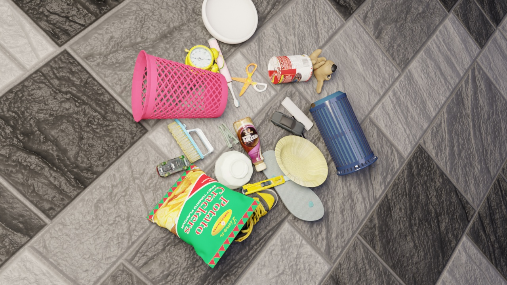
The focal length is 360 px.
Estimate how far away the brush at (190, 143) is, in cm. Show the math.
Edges: (176, 119), (203, 158)
Physical span across the view ~ 13.6 cm
Span in the image = sqrt((203 - 176)**2 + (158 - 119)**2) = 47 px
Distance = focal length * physical span / span in the image = 360 * 13.6 / 47 = 104.2 cm
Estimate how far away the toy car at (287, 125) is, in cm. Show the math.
Edges: (272, 115), (303, 131)
Physical span across the view ~ 11.3 cm
Span in the image = sqrt((303 - 272)**2 + (131 - 115)**2) = 35 px
Distance = focal length * physical span / span in the image = 360 * 11.3 / 35 = 116.2 cm
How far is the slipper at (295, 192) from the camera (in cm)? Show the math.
Edges: (262, 153), (322, 216)
Physical span across the view ~ 27.3 cm
Span in the image = sqrt((322 - 262)**2 + (216 - 153)**2) = 87 px
Distance = focal length * physical span / span in the image = 360 * 27.3 / 87 = 113.0 cm
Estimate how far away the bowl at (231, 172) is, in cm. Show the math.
Edges: (214, 170), (253, 170)
Physical span across the view ~ 11.5 cm
Span in the image = 253 - 214 = 39 px
Distance = focal length * physical span / span in the image = 360 * 11.5 / 39 = 106.2 cm
